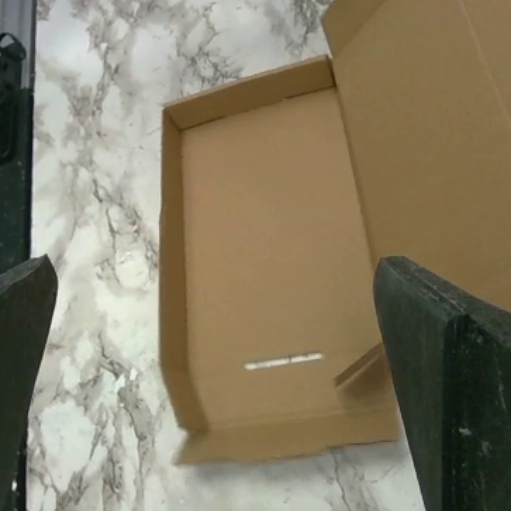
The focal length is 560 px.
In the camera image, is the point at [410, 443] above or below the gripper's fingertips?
Below.
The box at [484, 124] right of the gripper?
Yep.
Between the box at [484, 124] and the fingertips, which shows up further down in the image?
The fingertips.
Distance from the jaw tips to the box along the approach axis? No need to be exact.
113 millimeters.
